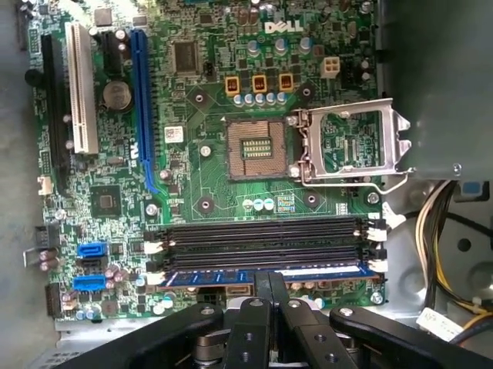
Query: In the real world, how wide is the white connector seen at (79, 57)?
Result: Roughly 0.6 inches
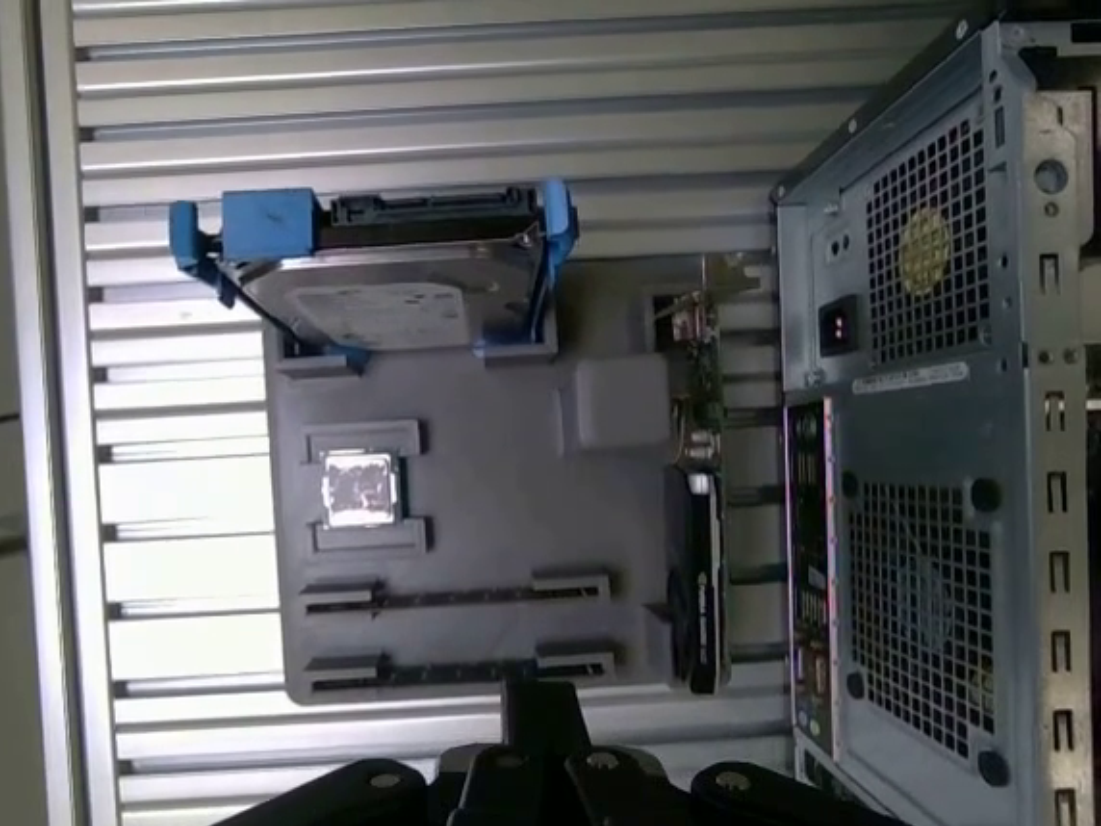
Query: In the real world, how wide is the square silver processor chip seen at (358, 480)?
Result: Roughly 1.4 inches
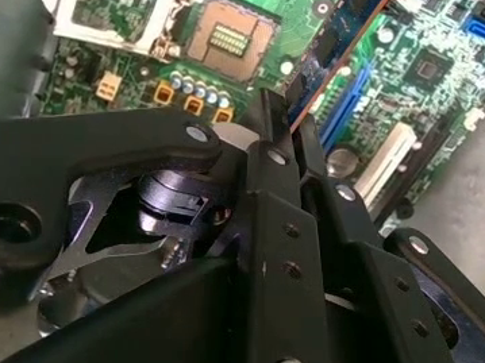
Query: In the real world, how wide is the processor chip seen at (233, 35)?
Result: Roughly 1.6 inches
